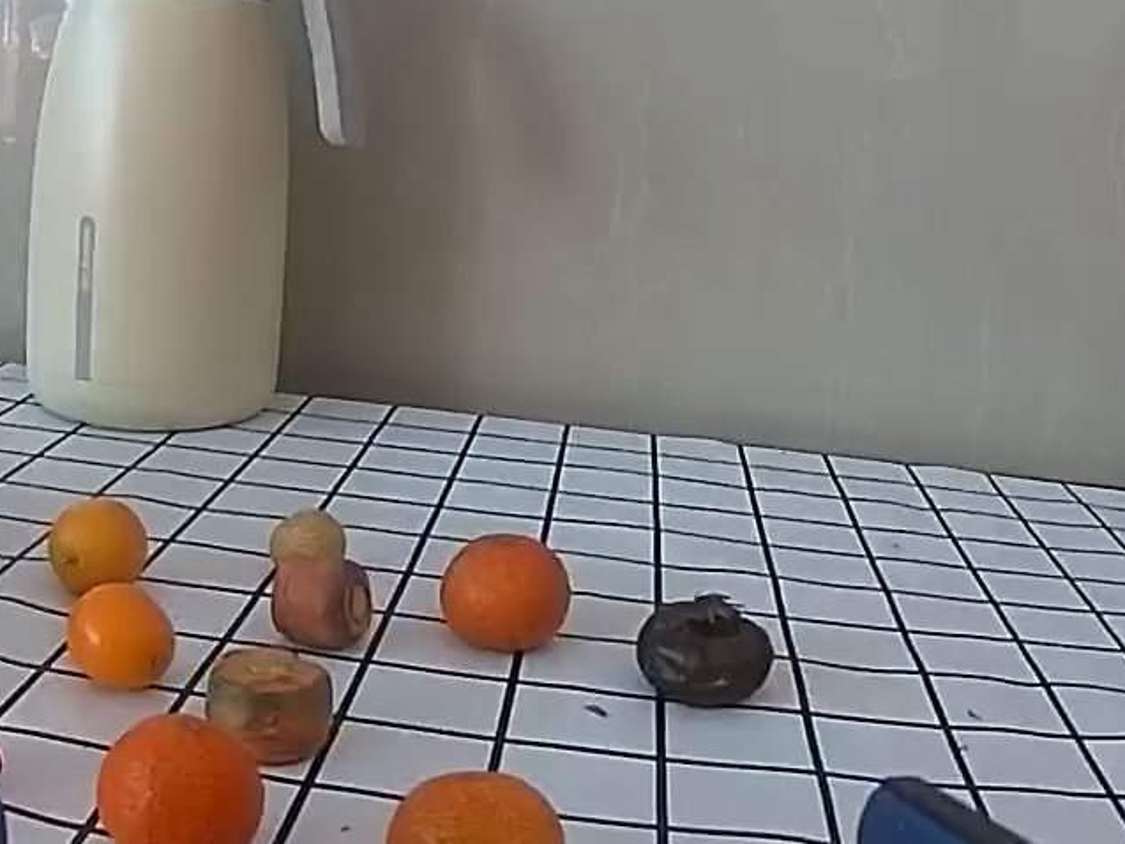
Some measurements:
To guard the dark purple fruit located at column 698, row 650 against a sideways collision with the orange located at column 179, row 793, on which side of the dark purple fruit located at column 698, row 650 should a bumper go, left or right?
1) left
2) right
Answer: 1
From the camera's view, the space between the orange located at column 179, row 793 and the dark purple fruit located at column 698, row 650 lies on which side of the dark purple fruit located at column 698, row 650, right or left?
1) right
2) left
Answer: 2
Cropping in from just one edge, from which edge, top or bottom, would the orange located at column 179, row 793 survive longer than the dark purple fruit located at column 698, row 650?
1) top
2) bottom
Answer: 1
